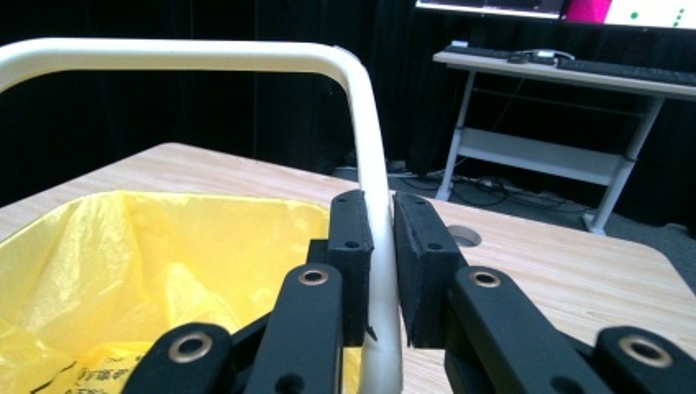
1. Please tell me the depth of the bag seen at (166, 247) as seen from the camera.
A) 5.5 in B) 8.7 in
B) 8.7 in
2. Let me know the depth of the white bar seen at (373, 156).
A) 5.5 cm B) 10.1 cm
B) 10.1 cm
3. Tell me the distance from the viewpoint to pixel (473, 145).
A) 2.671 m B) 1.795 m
B) 1.795 m
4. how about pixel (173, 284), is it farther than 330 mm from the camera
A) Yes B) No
B) No
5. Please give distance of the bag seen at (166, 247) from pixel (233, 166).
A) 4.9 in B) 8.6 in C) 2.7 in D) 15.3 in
D) 15.3 in
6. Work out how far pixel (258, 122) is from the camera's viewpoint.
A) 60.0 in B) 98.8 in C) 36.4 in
A) 60.0 in
